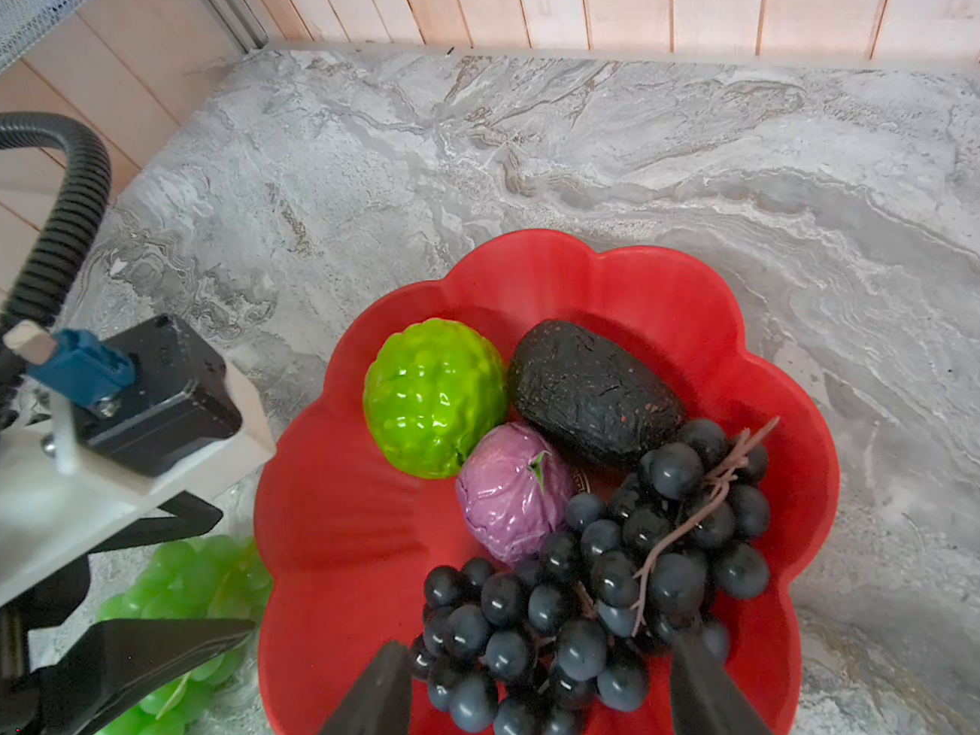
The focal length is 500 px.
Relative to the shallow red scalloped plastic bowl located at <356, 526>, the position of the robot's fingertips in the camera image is lower.
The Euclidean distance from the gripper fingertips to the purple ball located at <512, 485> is 116mm.
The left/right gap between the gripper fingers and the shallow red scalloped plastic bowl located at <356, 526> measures 90mm left.
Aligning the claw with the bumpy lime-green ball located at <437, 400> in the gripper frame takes 41mm left and 21mm down.
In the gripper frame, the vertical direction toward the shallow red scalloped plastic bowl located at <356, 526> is down.
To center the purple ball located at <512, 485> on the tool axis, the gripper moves 7mm left and 44mm down.
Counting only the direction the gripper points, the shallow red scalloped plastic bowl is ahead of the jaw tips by 143mm.
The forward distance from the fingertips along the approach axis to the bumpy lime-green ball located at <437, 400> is 134mm.
